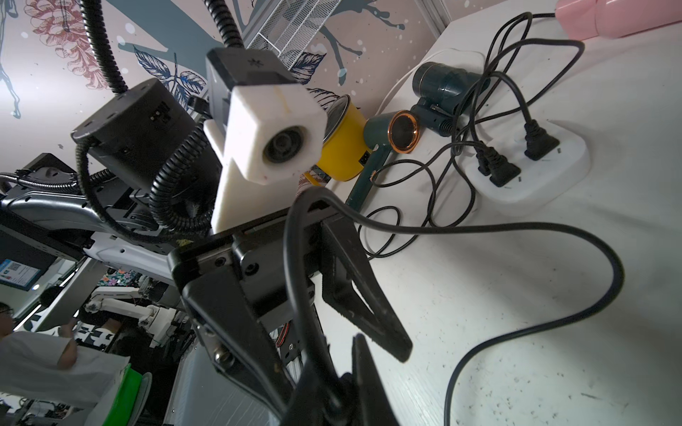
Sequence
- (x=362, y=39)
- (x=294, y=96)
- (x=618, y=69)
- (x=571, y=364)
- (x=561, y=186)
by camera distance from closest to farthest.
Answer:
1. (x=294, y=96)
2. (x=571, y=364)
3. (x=561, y=186)
4. (x=618, y=69)
5. (x=362, y=39)

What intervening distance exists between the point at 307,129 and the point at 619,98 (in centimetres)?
35.8

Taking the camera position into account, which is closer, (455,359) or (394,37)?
(455,359)

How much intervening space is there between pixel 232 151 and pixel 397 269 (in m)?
0.309

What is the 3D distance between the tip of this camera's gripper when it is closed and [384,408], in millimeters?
36

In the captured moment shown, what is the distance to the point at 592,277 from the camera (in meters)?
0.203

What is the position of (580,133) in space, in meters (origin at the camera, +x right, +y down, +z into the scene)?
(0.270, -0.080, 0.266)

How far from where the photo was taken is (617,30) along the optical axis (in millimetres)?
273

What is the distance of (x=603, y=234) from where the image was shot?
211 millimetres

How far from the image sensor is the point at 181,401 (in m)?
0.657

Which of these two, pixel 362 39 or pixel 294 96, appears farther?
pixel 362 39

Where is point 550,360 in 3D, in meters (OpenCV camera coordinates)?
(0.174, 0.115, 0.196)

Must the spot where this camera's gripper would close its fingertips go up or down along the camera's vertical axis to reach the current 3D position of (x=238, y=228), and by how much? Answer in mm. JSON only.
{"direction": "up", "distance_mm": 41}

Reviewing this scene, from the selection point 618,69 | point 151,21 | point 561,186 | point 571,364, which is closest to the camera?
point 571,364

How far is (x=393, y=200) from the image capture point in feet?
1.456

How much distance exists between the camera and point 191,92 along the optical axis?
0.578 m

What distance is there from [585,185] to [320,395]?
1.027 ft

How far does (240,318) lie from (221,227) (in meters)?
0.057

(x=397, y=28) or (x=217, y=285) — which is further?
(x=397, y=28)

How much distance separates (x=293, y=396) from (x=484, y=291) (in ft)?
0.847

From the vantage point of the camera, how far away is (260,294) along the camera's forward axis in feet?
0.477

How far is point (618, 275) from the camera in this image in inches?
7.55

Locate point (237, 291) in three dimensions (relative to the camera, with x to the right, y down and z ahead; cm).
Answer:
(-4.7, 3.5, 11.0)

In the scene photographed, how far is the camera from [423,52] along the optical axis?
0.720 m

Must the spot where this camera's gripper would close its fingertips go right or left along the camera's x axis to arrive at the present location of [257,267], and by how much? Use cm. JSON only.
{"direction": "left", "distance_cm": 4.6}

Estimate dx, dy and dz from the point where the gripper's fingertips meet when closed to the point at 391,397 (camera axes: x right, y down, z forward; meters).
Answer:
(0.060, 0.148, 0.177)

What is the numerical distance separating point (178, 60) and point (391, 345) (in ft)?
2.285
